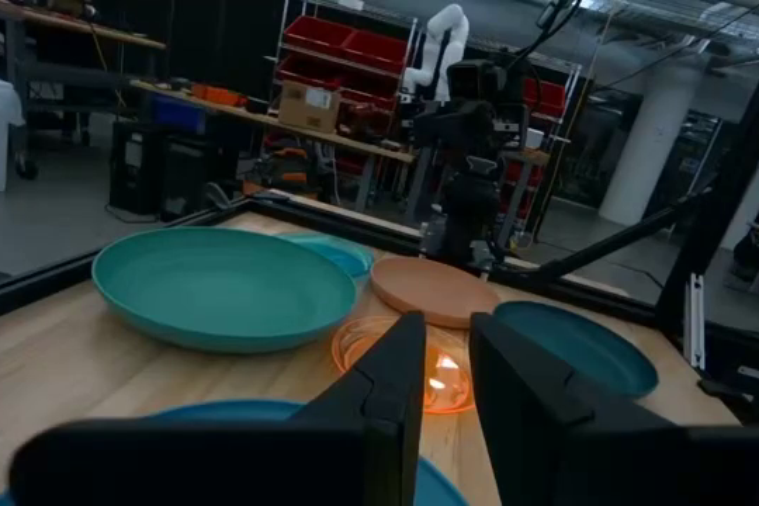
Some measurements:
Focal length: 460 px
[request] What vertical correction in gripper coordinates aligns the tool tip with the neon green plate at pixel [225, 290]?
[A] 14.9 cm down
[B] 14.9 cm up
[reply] [A]
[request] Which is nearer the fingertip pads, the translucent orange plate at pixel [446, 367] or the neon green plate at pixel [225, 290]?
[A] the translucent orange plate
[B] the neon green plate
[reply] [A]
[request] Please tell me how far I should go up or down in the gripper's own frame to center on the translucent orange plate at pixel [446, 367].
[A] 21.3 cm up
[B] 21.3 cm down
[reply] [B]
